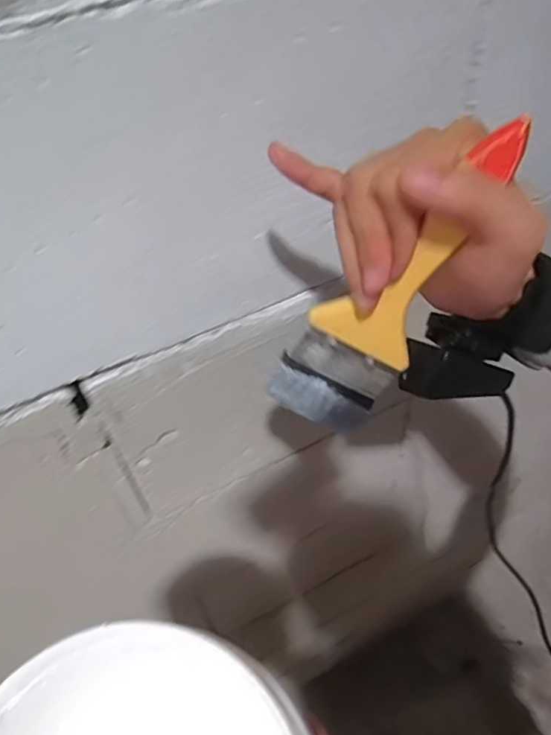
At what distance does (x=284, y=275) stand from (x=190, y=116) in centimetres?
13.1

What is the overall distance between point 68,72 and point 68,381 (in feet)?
0.607

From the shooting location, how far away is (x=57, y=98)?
0.848 feet

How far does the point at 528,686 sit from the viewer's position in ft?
4.187

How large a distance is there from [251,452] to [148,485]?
0.100 meters

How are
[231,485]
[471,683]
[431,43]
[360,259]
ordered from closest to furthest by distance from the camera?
[360,259], [431,43], [231,485], [471,683]

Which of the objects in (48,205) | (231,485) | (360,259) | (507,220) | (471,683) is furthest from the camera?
(471,683)

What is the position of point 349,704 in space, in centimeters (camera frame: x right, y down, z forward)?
(16.9, 77.3, 123.1)

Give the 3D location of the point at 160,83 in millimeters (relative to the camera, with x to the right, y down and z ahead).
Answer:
(-56, -136, 275)

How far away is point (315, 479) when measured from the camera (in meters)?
0.615

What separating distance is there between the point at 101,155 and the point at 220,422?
249 millimetres

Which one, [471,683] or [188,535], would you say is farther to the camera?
[471,683]

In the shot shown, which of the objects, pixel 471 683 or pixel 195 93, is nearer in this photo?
pixel 195 93

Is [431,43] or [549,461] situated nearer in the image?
[431,43]

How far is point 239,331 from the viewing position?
16.21 inches

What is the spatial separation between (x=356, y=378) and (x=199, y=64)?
17.7 centimetres

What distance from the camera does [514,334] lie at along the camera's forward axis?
0.938 ft

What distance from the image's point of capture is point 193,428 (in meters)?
0.465

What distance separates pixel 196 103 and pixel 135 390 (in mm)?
196

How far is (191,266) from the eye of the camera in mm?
356

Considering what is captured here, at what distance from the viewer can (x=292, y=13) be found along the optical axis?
28.5 cm

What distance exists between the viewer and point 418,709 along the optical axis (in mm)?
1258

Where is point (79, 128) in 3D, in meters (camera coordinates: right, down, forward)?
(-0.094, -0.113, 0.270)
